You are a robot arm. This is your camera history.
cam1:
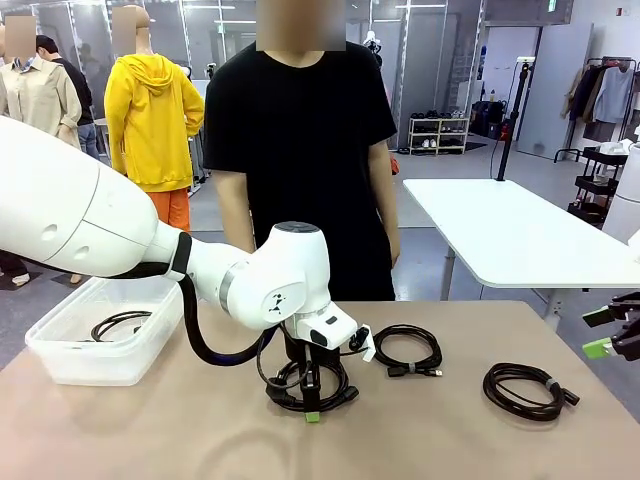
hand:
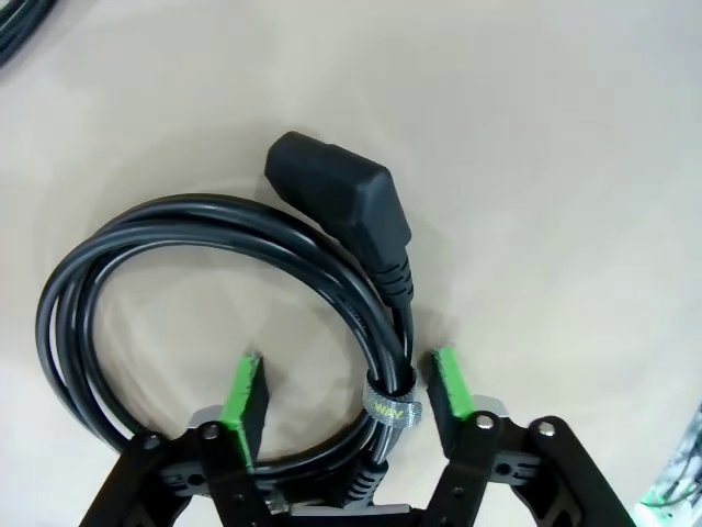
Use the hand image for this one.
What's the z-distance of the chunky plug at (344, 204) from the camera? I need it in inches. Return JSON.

{"value_in": 3.6}

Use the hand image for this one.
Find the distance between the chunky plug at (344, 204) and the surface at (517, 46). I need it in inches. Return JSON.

{"value_in": 3.3}

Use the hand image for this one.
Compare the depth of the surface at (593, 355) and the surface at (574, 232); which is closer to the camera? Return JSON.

{"value": "surface at (574, 232)"}

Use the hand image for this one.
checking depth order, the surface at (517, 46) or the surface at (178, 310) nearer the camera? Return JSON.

{"value": "surface at (517, 46)"}

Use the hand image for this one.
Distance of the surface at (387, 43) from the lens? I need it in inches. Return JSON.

{"value_in": 4.3}

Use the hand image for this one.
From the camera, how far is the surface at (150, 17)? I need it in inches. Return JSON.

{"value_in": 4.0}

